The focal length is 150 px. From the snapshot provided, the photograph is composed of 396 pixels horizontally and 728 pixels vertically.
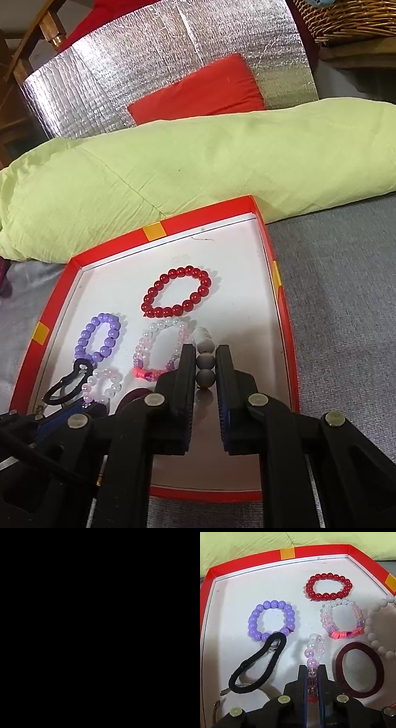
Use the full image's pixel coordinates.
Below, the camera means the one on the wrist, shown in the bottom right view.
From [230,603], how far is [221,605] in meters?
0.014

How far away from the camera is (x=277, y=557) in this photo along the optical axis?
0.802ft

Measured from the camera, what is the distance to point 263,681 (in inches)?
4.88

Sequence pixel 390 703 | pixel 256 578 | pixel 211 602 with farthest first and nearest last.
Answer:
pixel 256 578
pixel 211 602
pixel 390 703

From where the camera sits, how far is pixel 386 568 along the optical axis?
276 mm

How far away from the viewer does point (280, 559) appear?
9.73 inches

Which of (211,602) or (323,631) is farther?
(211,602)

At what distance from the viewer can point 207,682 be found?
0.129m

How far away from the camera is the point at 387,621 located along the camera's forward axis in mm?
164

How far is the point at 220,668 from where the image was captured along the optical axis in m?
0.139

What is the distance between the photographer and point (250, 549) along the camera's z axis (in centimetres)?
23.1

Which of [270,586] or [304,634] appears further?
[270,586]

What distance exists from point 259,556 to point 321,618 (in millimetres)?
159

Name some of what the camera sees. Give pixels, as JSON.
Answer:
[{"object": "white beaded bracelet", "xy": [392, 631]}, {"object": "clear-and-pink beaded bracelet", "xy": [314, 652]}, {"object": "black hair tie", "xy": [257, 663]}]

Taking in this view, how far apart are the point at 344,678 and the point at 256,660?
0.083 meters

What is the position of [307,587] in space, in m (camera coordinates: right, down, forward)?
(0.012, -0.055, 0.195)

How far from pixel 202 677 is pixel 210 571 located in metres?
0.177

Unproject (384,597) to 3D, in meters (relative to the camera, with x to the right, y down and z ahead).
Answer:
(0.123, -0.046, 0.191)
